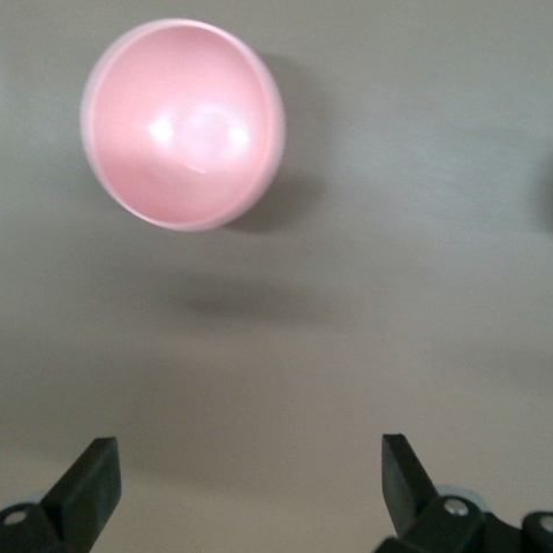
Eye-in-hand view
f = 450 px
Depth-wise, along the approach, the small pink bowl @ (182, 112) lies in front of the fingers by 19.9 cm.
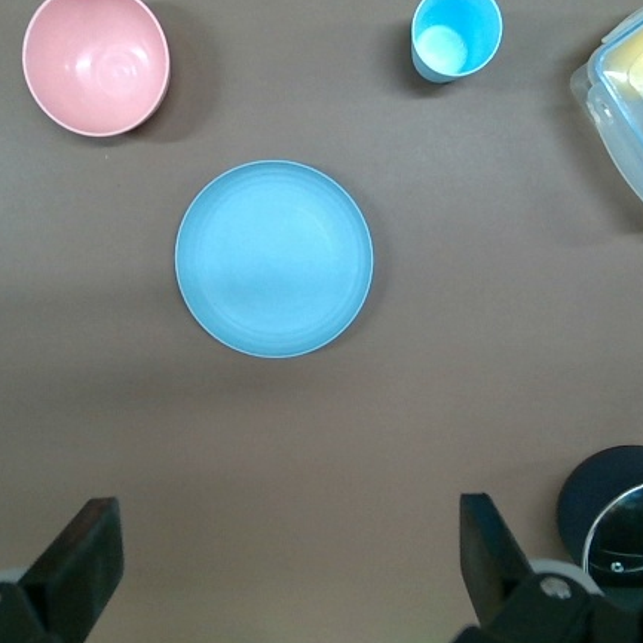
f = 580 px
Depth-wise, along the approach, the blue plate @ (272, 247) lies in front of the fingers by 44.0 cm.
